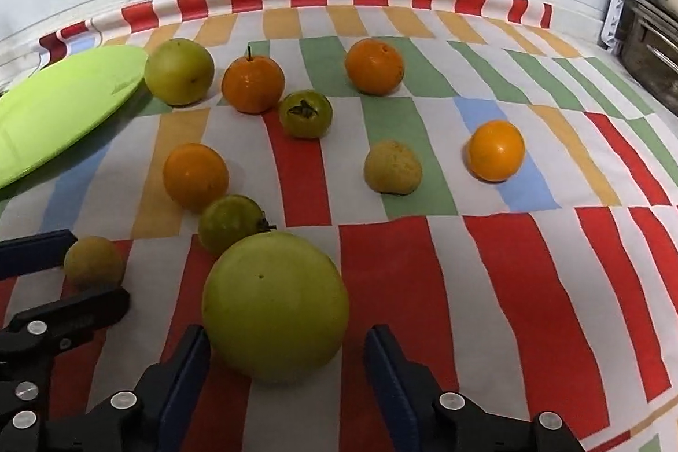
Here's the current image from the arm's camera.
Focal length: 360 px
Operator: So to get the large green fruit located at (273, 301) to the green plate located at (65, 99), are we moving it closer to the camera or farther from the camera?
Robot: farther
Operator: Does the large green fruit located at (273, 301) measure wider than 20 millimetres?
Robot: yes
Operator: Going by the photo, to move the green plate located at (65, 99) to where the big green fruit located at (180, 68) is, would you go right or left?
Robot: right
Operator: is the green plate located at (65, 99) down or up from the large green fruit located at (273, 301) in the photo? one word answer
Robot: up
